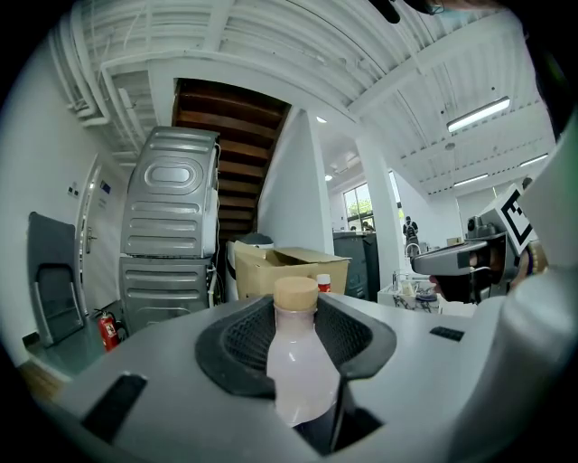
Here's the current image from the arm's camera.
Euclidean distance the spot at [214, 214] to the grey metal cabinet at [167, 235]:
33.2 cm.
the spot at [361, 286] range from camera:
123.7 cm.
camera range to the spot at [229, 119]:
120.9 cm.
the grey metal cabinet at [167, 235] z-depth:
56.7 cm.
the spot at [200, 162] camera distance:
69.1 cm.
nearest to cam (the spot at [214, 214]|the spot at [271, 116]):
The spot at [214, 214].
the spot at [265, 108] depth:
121.7 cm.
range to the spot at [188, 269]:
60.0 cm.
